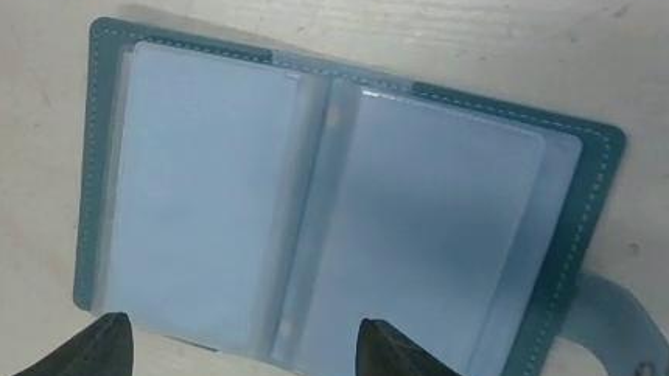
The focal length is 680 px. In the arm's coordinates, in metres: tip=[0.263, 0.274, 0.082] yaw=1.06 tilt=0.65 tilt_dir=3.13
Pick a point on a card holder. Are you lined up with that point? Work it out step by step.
Card holder: at (333, 224)
Where the gripper would land, going straight down: (319, 243)
Error right in the image ≈ 0.004 m
Error up in the image ≈ 0.007 m
Image right, in the arm's axes = (cos(yaw), sin(yaw)) = (cos(1.06), sin(1.06)) = (0.489, 0.872)
Image up, in the arm's axes = (-sin(yaw), cos(yaw)) = (-0.872, 0.489)
Move = error right × image right + error up × image up = 0.004 × (0.489, 0.872) + 0.007 × (-0.872, 0.489) = (-0.004, 0.007) m
Goal = tip + move = (0.263, 0.274) + (-0.004, 0.007) = (0.259, 0.281) m
Length of the move = √((-0.004)² + 0.007²) = 0.008 m
Lined up (within 0.02 m)? 0.008 < 0.02, so yes
